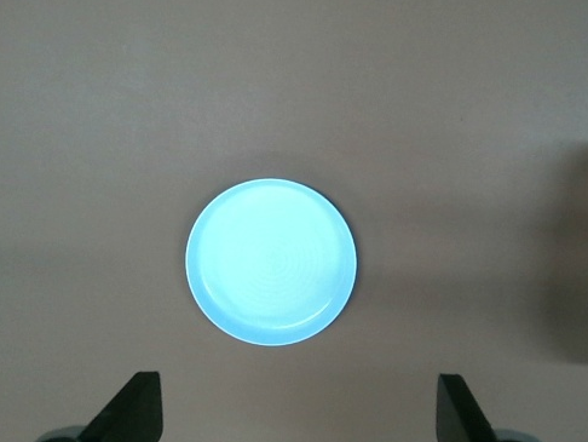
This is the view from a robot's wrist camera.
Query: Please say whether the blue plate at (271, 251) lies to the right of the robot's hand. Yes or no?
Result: no
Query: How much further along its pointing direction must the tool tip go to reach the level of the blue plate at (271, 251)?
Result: Moving straight along its axis, the tool tip reaches the level of the blue plate at (271, 251) after 36.3 centimeters.
